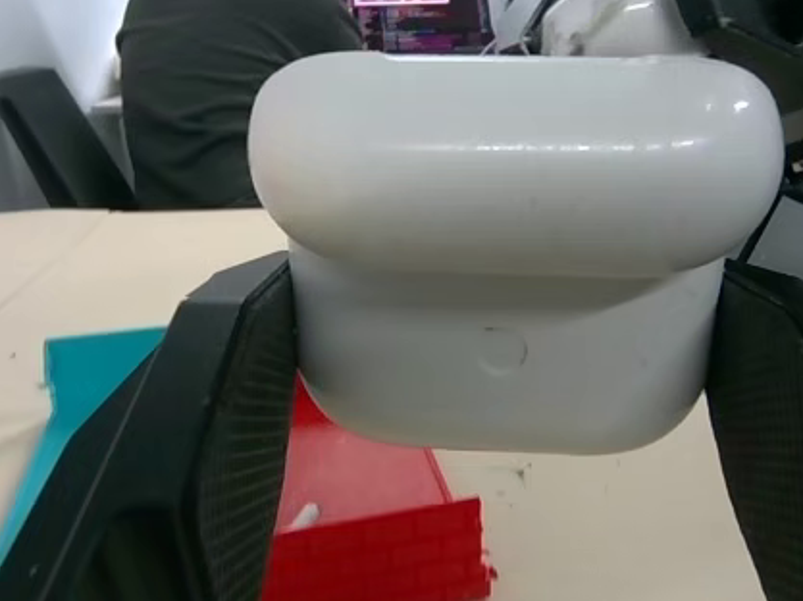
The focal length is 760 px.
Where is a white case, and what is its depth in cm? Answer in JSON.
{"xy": [515, 180], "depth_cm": 7.5}
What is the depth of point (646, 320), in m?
0.086
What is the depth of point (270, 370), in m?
0.085
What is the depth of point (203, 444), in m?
0.064
